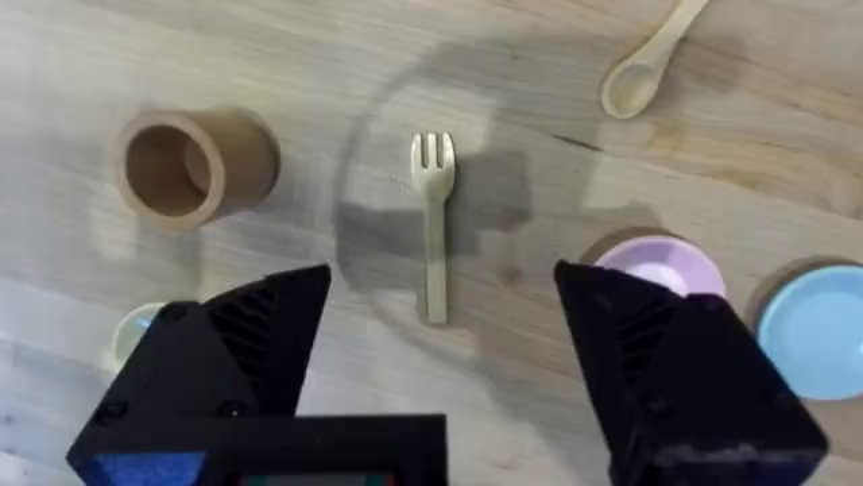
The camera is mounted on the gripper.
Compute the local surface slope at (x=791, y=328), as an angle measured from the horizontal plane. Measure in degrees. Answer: 6°.
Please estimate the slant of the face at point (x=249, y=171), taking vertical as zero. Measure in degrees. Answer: 1°.
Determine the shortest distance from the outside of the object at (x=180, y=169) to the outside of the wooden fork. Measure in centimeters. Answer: 7.8 cm.
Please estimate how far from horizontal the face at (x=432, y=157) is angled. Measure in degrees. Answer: 4°.
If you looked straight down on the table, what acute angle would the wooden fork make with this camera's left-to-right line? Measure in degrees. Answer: 89°.
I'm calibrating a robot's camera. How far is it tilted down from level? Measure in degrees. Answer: 75°.
